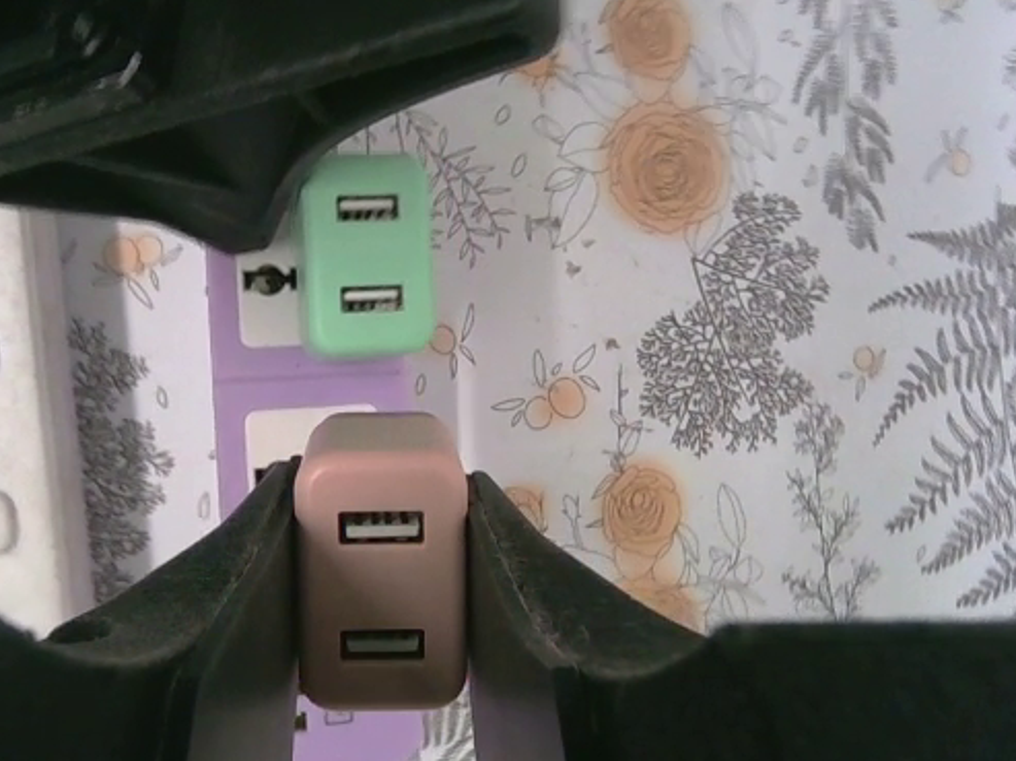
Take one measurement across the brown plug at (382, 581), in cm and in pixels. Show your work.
Actual span ≈ 4.6 cm
Edge pixels: (382, 413), (382, 710)
Span in pixels = 710 - 413 = 297 px
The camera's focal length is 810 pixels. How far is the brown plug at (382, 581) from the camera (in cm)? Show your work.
Depth = focal length * actual span / span in pixels = 810 * 4.6 / 297 = 12.5 cm
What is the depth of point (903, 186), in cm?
26.3
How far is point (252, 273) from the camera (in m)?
0.20
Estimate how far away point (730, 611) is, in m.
0.26
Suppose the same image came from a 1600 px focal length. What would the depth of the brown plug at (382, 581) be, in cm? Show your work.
Depth = focal length * actual span / span in pixels = 1600 * 4.6 / 297 = 24.8 cm
